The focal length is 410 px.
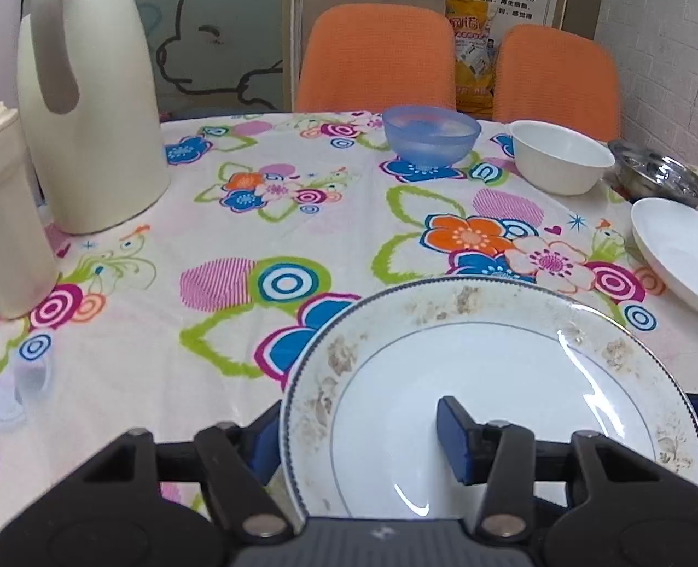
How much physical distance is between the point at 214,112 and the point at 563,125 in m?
1.251

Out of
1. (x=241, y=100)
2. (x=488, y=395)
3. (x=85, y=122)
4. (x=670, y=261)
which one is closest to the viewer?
(x=488, y=395)

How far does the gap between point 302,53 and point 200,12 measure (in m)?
0.462

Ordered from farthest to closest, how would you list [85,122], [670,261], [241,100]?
[241,100]
[670,261]
[85,122]

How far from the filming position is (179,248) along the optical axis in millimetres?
293

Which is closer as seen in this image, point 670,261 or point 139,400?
point 139,400

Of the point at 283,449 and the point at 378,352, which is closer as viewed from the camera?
the point at 283,449

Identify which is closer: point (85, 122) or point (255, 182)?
point (85, 122)

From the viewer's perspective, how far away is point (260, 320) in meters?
0.237

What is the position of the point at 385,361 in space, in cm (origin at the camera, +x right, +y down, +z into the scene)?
(1.6, 3.4, 17.7)

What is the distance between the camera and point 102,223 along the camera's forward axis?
313 mm

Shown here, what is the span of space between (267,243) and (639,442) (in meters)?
0.266

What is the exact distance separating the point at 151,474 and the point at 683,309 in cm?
34.8

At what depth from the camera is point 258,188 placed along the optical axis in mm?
357

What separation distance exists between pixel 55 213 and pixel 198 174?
0.153 meters

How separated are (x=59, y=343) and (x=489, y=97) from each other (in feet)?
4.473

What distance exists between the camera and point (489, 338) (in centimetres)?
18.9

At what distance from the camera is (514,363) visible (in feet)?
0.595

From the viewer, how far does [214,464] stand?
0.264 feet

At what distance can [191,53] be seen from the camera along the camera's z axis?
129.3cm

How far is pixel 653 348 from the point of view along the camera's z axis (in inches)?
8.42

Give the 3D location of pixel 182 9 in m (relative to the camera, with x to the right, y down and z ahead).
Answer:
(-0.639, -1.019, 1.167)

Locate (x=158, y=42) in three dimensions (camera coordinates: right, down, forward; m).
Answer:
(-0.752, -0.932, 1.248)
